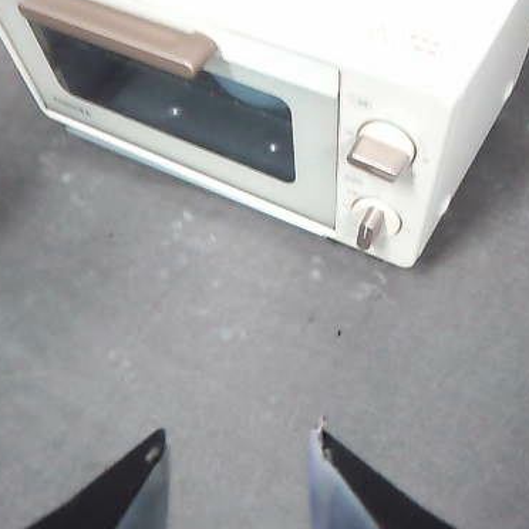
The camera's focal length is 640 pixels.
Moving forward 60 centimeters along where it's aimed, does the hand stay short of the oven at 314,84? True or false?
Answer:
false
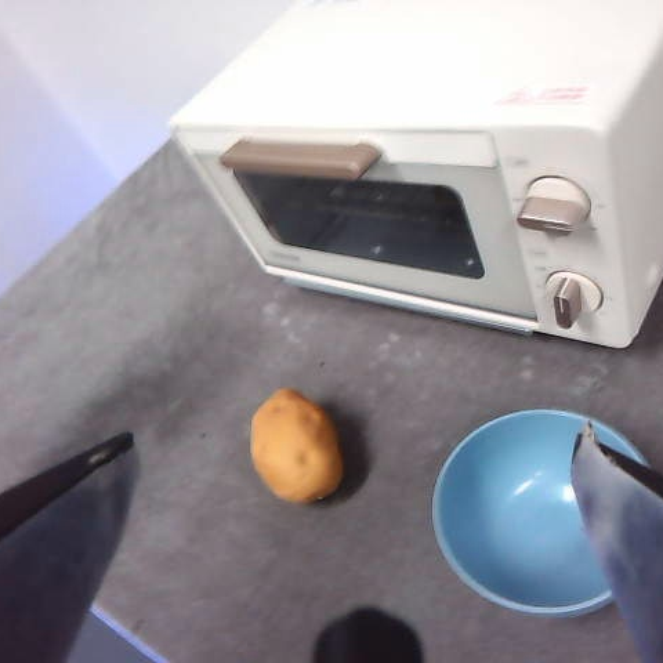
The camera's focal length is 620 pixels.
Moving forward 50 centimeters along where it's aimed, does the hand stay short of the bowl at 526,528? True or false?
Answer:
false
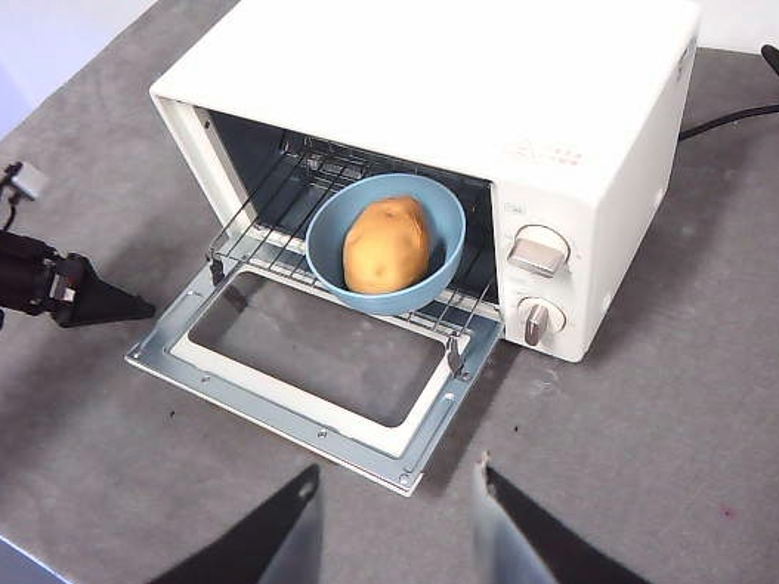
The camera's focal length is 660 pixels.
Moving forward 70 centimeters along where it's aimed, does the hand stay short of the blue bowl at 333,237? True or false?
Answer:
false
